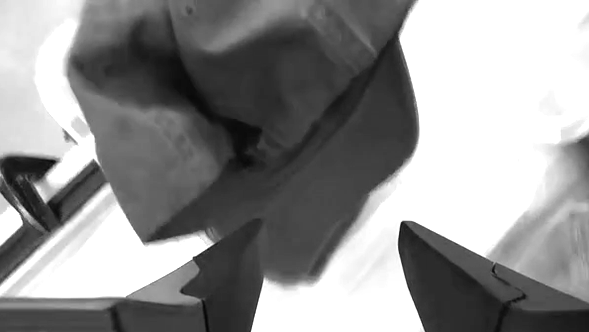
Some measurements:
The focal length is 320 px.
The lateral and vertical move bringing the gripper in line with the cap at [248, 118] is 5 centimeters to the left and 3 centimeters up.
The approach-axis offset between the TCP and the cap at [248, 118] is 10 centimeters.
